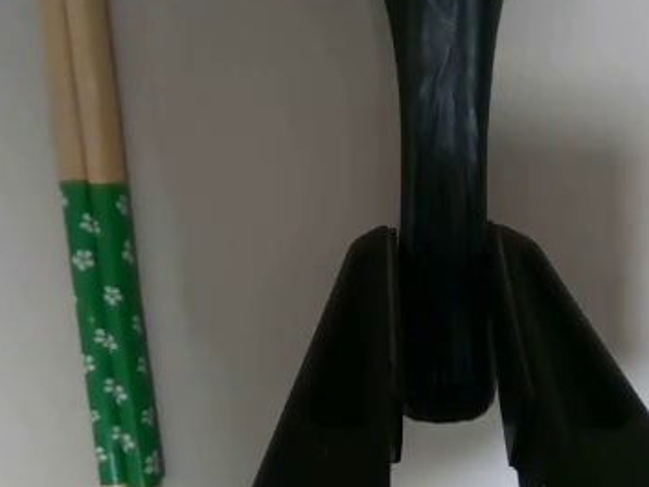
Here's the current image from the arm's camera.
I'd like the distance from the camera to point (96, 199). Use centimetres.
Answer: It's about 16.5 centimetres away.
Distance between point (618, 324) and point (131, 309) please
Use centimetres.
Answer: roughly 12.9 centimetres
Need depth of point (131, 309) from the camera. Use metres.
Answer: About 0.170 metres from the camera.
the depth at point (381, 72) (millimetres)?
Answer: That's 156 millimetres.
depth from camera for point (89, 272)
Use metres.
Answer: It's roughly 0.166 metres from the lens.
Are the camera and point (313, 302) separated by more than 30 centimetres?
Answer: no
